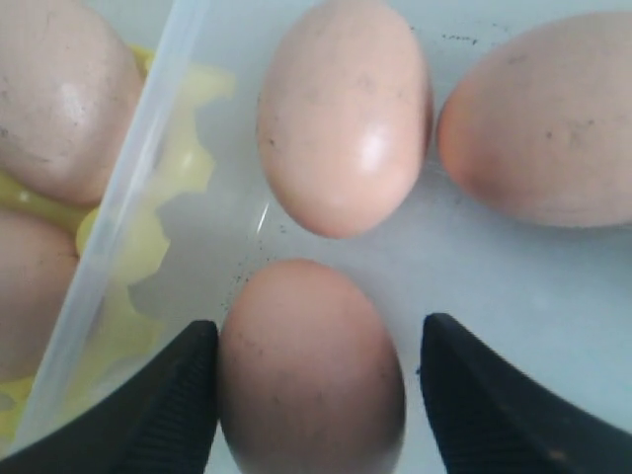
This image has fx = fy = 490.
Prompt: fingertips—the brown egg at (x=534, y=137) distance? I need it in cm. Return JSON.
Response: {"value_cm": 6.9}

